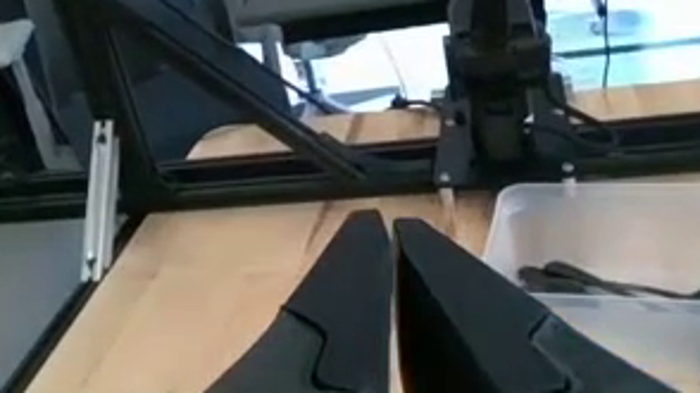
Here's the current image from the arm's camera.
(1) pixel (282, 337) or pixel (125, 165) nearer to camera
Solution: Pixel (282, 337)
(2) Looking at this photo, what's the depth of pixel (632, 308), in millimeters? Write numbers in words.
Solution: Four hundred sixty-seven millimetres
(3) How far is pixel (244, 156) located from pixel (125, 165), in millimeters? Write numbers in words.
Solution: One hundred twenty-four millimetres
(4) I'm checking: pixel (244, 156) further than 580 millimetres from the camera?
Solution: Yes
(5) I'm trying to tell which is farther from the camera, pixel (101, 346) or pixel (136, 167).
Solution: Pixel (136, 167)
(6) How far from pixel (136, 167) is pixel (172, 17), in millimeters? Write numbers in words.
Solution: One hundred fifty-four millimetres
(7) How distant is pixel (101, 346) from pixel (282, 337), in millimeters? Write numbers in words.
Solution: Five hundred ninety millimetres
